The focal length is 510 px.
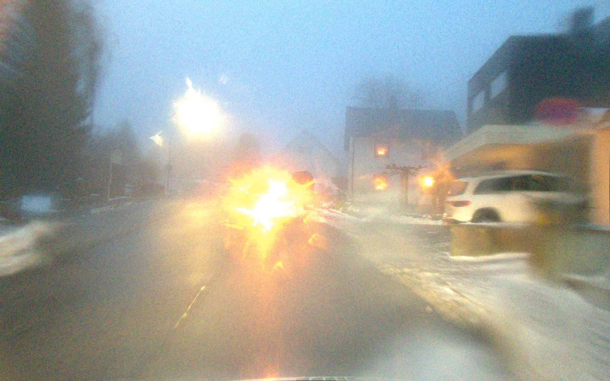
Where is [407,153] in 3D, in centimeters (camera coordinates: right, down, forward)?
(797, -267, 4195)

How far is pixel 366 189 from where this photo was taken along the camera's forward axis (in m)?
42.0

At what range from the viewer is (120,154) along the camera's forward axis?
32704 millimetres

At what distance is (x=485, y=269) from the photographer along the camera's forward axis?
1002cm

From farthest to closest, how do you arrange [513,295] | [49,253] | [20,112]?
[20,112] > [49,253] > [513,295]

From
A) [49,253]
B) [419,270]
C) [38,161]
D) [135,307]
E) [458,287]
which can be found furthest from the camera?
[38,161]

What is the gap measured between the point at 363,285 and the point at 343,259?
3021 millimetres

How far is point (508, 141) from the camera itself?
44.8 ft

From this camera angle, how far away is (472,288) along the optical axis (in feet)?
25.1

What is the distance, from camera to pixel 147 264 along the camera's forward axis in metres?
10.2

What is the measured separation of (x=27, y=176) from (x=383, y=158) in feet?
84.2

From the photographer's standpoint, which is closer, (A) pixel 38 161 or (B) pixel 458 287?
(B) pixel 458 287

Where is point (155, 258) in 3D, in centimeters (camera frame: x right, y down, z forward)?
(-328, 145, 1091)

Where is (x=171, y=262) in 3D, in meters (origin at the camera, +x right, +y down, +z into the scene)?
(-2.86, 1.47, 10.58)

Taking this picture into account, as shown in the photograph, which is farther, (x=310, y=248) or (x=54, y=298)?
(x=310, y=248)

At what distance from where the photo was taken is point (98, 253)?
38.7 feet

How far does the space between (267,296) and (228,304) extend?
612 millimetres

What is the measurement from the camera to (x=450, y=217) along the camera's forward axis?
43.9 ft

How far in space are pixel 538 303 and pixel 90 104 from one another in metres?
18.1

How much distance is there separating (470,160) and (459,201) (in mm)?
6155

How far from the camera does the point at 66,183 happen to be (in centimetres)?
2837

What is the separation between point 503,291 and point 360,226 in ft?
41.2

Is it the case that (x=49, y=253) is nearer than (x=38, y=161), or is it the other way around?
(x=49, y=253)
